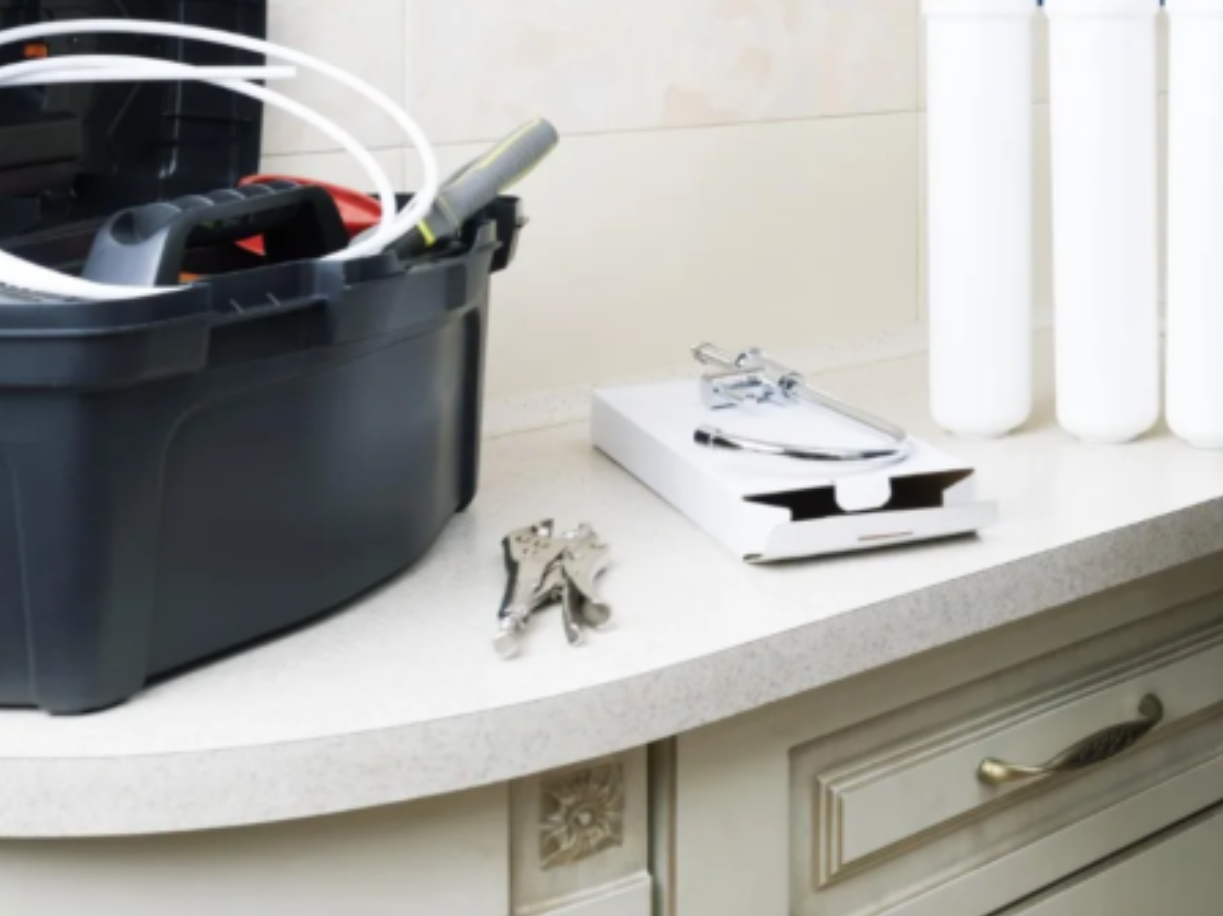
The white filter housing at column 1221, row 185 sits 1.60 metres from the camera.
From the white cardboard box at column 780, row 484 to the white filter housing at column 1221, row 185 it is 0.32 metres.
